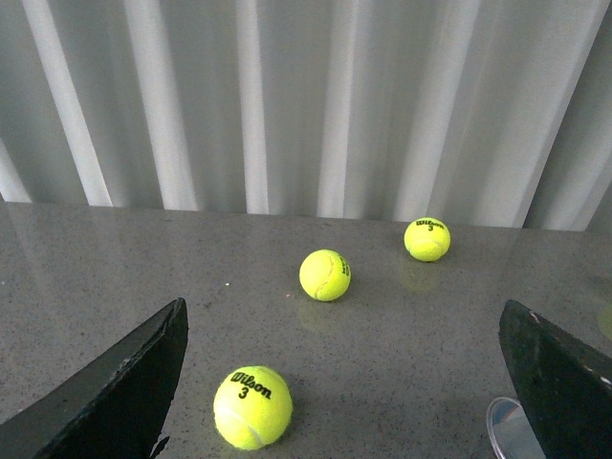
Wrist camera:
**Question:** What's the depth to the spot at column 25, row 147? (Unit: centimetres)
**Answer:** 66.8 centimetres

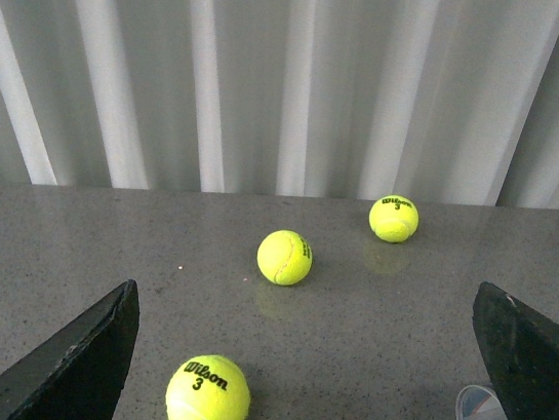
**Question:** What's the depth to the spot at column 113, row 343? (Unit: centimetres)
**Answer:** 8.4 centimetres

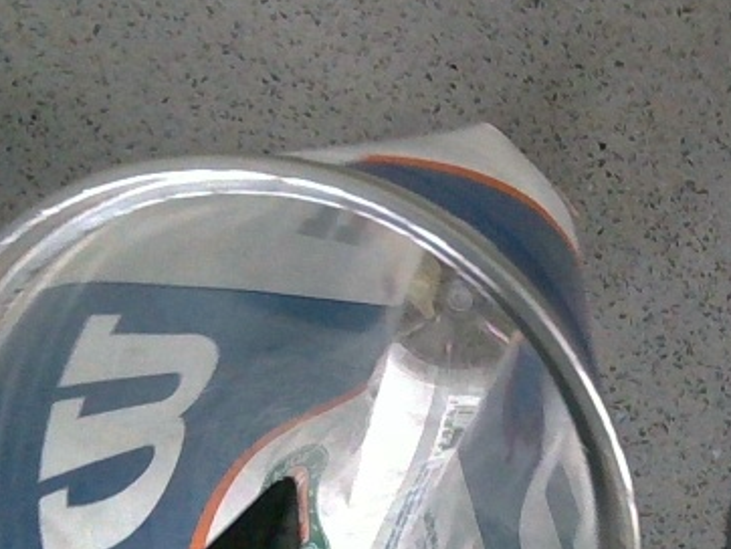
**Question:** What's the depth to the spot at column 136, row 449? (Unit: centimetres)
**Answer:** 12.4 centimetres

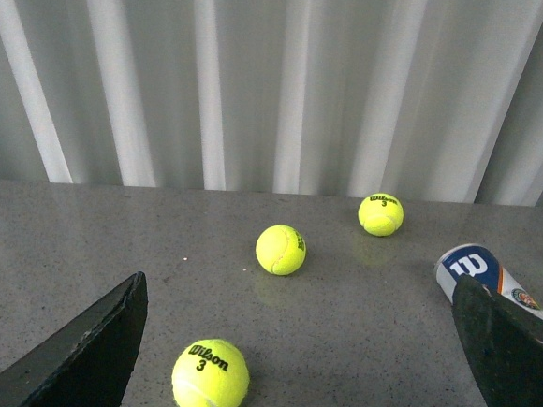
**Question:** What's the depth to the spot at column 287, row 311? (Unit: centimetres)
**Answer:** 45.4 centimetres

